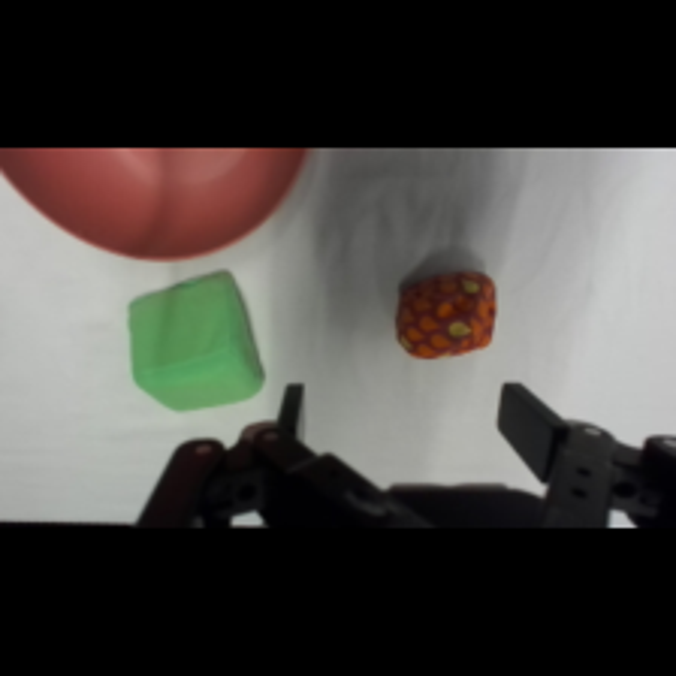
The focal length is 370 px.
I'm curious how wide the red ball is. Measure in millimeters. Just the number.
63
